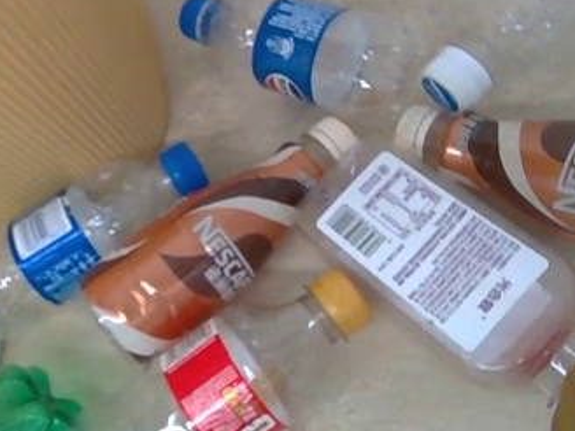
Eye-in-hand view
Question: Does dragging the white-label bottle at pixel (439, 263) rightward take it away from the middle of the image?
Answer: yes

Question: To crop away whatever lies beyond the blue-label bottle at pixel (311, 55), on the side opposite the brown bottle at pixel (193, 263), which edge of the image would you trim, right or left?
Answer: right

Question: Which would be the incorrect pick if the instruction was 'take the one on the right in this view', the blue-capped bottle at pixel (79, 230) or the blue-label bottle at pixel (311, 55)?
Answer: the blue-capped bottle

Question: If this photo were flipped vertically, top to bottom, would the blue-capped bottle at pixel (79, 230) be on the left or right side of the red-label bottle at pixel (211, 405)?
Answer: left

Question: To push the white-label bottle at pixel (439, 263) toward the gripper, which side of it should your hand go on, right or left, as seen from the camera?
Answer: right

